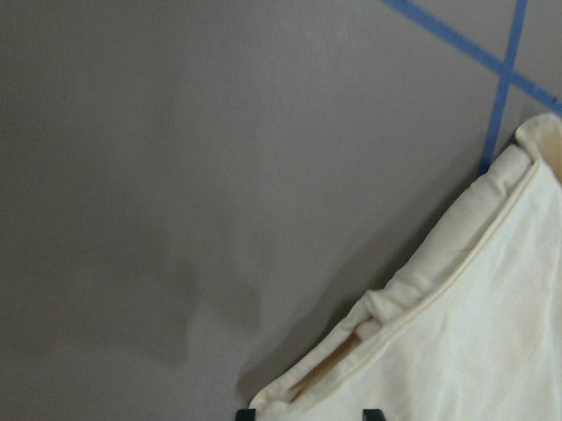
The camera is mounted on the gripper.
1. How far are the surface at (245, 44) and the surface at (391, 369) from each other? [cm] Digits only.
17.4
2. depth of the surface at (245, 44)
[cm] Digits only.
18.8
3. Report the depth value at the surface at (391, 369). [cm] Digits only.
20.6
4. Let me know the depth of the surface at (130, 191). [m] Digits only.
0.171
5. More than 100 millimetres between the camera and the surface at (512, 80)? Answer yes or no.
Yes
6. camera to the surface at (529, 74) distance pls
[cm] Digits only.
26.9
